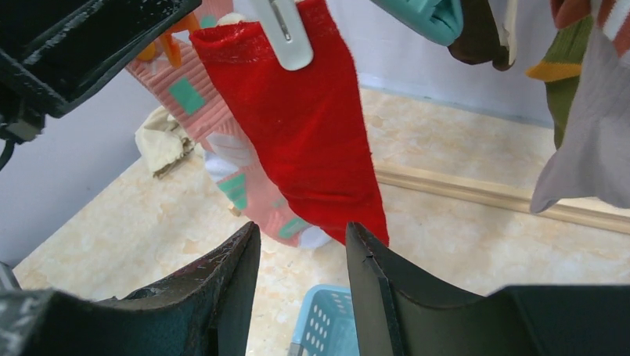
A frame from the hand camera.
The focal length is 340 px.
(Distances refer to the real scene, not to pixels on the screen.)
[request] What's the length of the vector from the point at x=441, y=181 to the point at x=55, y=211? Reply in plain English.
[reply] Around 79.4 cm.
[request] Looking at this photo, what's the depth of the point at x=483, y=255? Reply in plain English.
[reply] Depth: 42.8 cm.
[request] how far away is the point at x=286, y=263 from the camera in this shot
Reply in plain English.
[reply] Depth: 50.0 cm.
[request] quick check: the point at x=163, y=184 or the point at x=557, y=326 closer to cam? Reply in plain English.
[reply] The point at x=557, y=326 is nearer the lens.
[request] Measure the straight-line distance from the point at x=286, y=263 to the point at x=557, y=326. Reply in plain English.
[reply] Looks like 48.6 cm.
